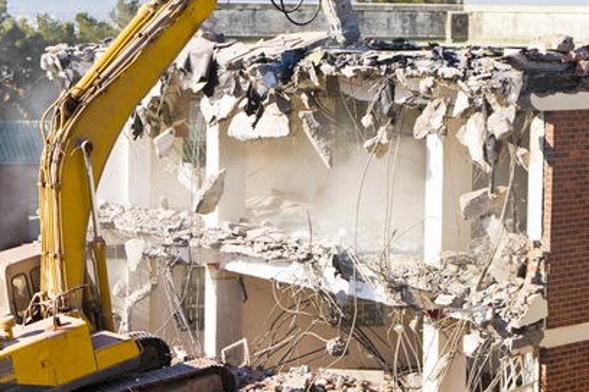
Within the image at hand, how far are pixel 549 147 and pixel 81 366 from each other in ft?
19.2

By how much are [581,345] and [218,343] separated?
698 centimetres

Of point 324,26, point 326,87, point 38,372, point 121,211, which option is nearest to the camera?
point 38,372

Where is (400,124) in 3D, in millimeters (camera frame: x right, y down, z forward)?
(1449, -976, 19000)

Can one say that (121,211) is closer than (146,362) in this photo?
No

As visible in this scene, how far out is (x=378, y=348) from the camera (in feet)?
73.4

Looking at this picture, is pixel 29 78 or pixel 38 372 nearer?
pixel 38 372

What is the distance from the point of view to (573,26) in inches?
866

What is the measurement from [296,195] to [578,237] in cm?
738

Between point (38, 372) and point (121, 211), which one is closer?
point (38, 372)

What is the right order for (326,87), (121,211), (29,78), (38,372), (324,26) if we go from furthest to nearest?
(29,78)
(324,26)
(121,211)
(326,87)
(38,372)

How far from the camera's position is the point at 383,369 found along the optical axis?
19770mm

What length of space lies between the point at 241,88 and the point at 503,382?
5.87m

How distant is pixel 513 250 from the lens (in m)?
15.9

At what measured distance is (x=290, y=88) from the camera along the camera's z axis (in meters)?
18.7

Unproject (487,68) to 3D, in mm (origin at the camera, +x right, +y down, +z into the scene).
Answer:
(2124, -1409, 15379)

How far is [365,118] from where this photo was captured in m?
17.5

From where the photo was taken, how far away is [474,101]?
15.7m

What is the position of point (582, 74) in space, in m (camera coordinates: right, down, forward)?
(3.19, -1.35, 15.50)

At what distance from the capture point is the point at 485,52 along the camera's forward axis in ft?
53.2

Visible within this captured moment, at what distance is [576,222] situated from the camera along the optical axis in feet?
51.6

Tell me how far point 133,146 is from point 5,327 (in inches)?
327

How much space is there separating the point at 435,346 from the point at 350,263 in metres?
1.73
